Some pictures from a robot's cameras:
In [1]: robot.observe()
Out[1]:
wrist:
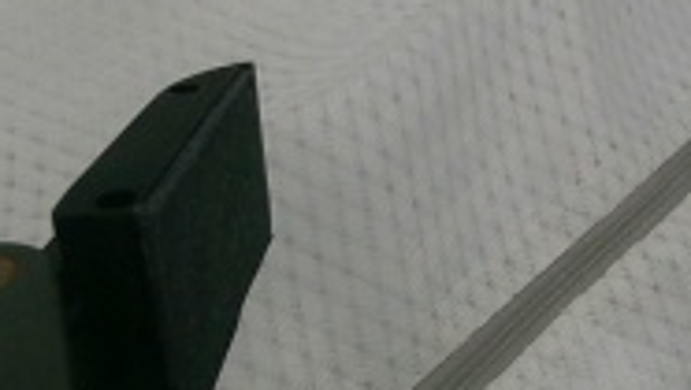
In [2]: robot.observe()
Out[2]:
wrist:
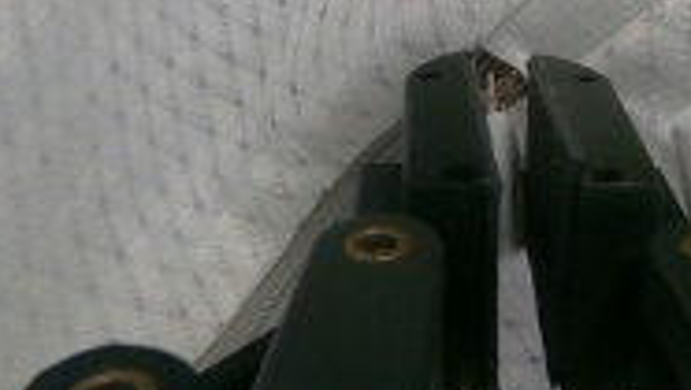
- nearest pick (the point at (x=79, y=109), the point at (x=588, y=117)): The point at (x=588, y=117).
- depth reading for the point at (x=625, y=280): 0.08 meters.
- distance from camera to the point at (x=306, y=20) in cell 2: 0.15 meters.
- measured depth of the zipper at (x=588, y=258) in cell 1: 0.19 meters.
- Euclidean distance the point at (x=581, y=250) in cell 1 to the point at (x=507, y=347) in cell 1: 0.03 meters.
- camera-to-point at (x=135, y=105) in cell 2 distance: 0.14 meters.
